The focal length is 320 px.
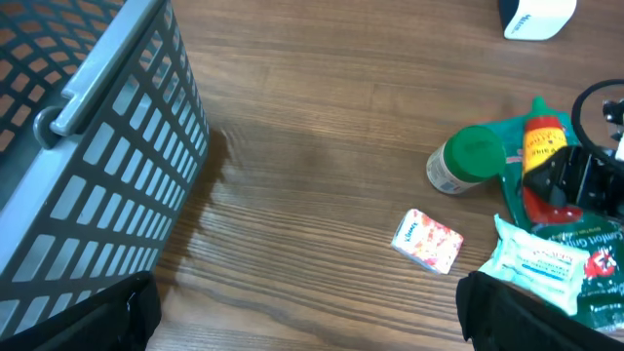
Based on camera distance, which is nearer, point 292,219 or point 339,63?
point 292,219

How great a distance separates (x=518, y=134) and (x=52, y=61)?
63.3 centimetres

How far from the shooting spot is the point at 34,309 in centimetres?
18.7

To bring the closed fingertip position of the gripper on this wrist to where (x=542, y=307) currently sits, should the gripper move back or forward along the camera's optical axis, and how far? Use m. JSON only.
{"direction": "back", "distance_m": 0.025}

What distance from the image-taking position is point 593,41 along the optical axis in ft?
1.746

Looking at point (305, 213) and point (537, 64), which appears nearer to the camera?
point (305, 213)

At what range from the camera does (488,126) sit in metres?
0.458

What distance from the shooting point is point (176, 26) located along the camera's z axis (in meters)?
0.245

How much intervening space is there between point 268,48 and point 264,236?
0.299m

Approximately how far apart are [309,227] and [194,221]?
0.501ft

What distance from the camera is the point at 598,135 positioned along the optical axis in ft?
1.569

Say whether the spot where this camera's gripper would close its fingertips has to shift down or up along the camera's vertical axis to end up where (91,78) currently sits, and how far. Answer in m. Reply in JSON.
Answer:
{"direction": "up", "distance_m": 0.082}

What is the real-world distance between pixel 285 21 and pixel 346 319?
462 millimetres

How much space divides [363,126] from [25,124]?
45.5cm

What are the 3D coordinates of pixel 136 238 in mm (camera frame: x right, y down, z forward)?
(-162, 57, 289)

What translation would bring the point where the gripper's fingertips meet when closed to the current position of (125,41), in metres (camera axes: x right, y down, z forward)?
(-0.096, -0.104, 0.067)

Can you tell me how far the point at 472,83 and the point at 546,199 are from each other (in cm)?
23.2

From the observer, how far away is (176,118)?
0.952 feet

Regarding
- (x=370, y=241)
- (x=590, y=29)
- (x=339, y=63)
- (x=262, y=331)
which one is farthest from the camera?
(x=590, y=29)

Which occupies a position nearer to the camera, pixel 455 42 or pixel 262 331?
pixel 262 331

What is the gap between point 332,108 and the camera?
1.564 feet

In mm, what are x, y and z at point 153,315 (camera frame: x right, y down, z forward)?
(-48, 42, 94)

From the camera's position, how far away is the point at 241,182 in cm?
43.7

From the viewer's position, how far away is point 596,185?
1.034 feet

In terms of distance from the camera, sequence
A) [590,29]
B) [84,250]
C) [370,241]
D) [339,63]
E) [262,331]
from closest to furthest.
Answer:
[84,250]
[262,331]
[370,241]
[339,63]
[590,29]

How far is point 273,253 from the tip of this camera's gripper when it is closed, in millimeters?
326

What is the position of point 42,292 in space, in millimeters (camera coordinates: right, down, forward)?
(-162, 70, 187)
